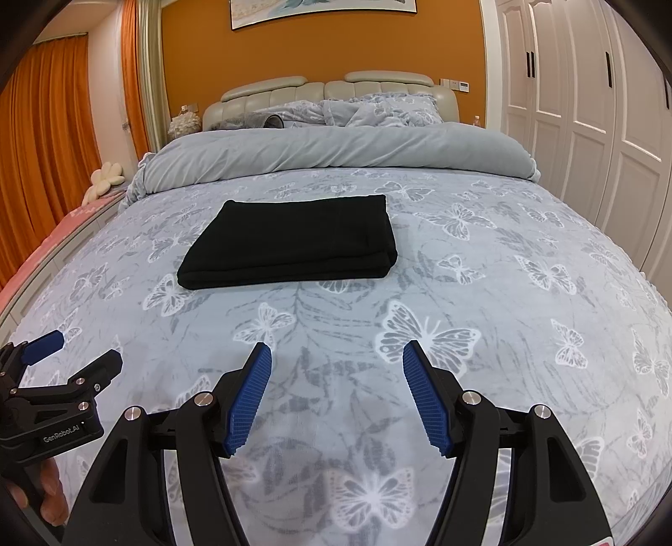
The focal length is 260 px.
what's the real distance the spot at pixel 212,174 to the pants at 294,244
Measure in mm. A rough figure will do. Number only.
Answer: 782
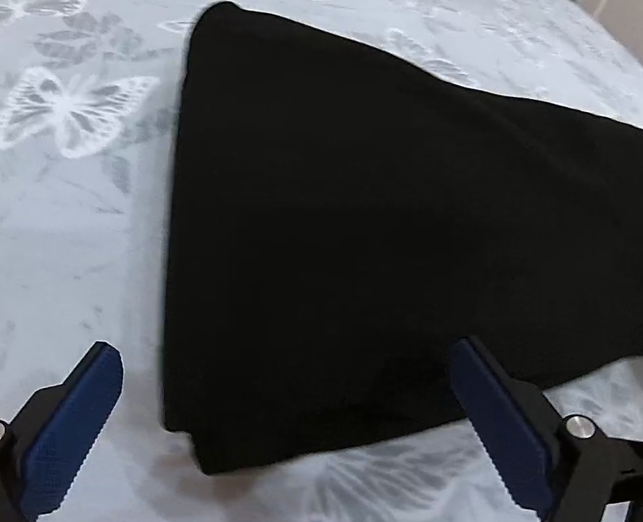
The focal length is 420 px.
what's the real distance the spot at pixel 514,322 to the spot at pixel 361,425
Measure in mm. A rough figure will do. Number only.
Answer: 91
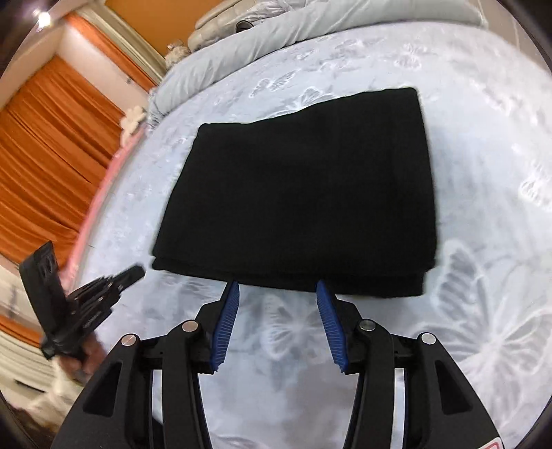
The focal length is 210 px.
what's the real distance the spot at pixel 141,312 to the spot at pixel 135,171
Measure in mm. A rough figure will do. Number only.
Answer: 705
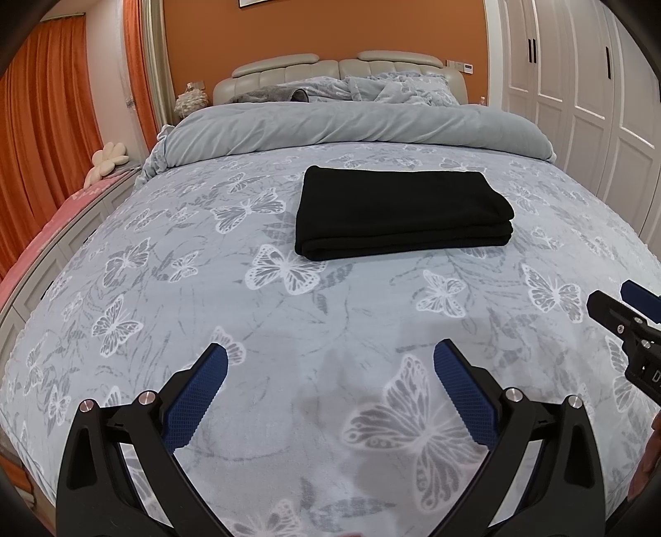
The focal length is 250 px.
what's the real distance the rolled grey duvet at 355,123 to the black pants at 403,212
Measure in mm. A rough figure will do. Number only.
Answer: 621
